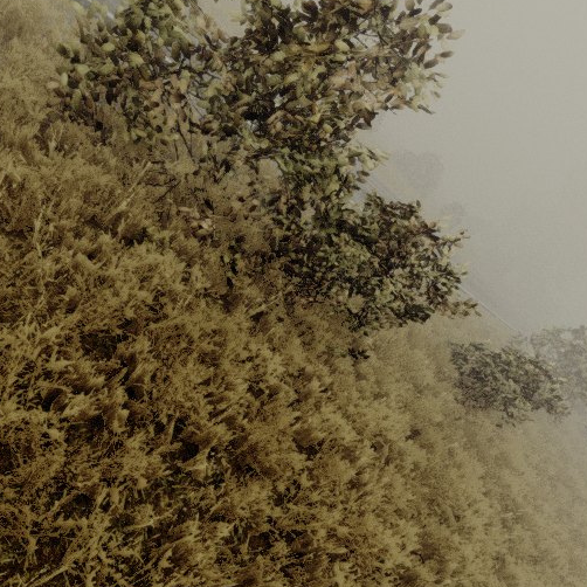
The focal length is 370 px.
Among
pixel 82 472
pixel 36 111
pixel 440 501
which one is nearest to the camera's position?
pixel 82 472

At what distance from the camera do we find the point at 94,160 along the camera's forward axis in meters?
4.29

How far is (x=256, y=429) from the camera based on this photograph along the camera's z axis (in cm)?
353

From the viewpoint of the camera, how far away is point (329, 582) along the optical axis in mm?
3018

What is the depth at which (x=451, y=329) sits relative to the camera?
11701 mm

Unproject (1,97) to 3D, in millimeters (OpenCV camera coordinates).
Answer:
(-2893, -1934, 3524)

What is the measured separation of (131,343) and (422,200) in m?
32.8

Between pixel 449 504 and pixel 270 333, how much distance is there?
3.86m

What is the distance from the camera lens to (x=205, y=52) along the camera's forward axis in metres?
4.34

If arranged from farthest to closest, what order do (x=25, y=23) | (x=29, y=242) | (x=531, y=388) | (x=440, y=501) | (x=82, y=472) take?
(x=531, y=388) → (x=440, y=501) → (x=25, y=23) → (x=29, y=242) → (x=82, y=472)

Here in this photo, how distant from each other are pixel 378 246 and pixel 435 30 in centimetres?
227

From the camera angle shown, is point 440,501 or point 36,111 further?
point 440,501

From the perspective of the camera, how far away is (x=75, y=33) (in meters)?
3.51

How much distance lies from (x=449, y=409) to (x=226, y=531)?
639 centimetres

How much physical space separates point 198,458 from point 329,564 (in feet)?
5.30

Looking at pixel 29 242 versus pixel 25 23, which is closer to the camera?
pixel 29 242

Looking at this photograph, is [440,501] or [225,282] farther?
[440,501]

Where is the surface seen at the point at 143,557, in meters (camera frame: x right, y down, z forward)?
(-1.04, 1.82, 2.47)

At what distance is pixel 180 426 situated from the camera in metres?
3.11

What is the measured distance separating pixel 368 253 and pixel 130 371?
118 inches
